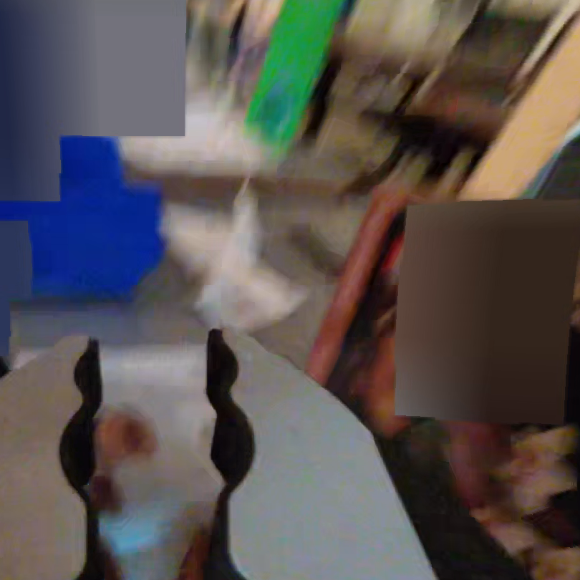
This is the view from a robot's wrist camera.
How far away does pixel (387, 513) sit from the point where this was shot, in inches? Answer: 3.2
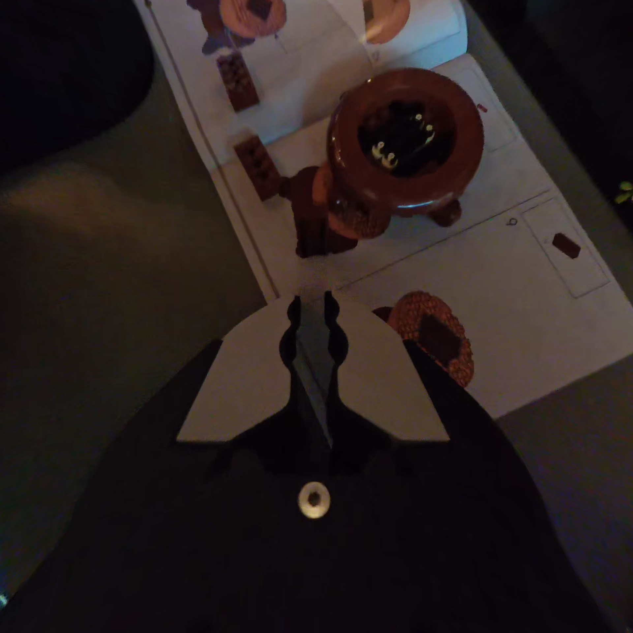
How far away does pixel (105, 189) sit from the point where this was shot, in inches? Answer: 6.5
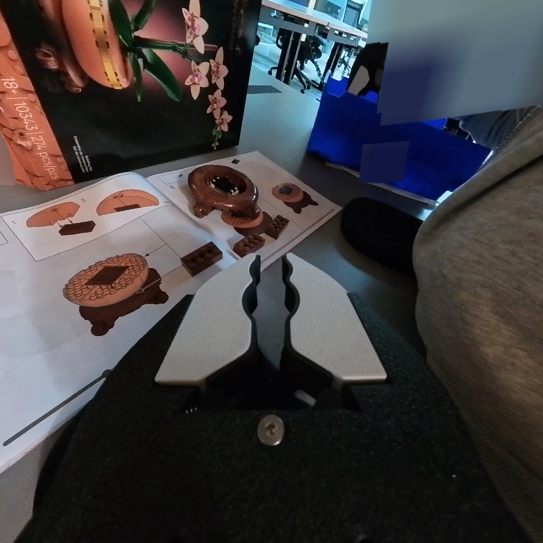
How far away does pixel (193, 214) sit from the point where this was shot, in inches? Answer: 9.8
